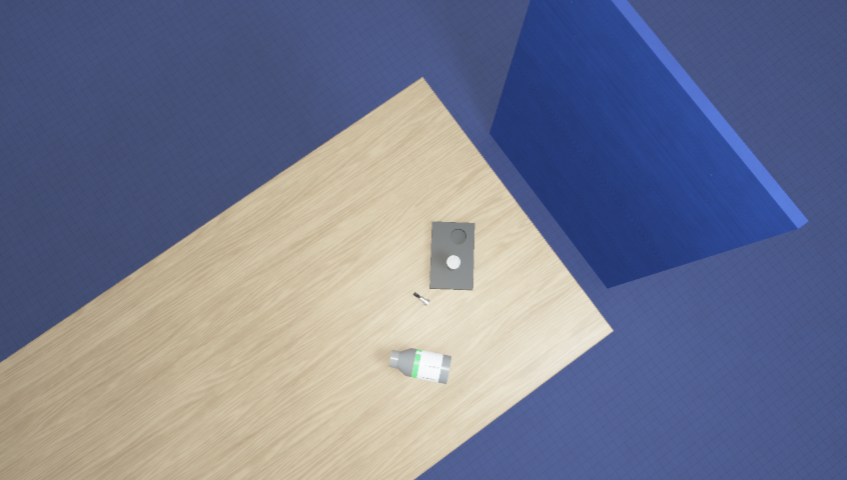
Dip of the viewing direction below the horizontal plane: 81°
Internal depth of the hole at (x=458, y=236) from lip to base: 0.9 cm
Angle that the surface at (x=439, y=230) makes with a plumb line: 90°
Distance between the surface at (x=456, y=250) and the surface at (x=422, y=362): 20.9 cm
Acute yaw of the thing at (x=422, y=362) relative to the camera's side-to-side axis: 11°
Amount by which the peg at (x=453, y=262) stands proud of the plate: 3.6 cm
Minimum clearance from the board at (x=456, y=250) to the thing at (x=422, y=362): 10.9 cm
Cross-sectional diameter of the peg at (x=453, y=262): 2.3 cm
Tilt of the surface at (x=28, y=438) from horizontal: 0°
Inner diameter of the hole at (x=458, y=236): 2.9 cm
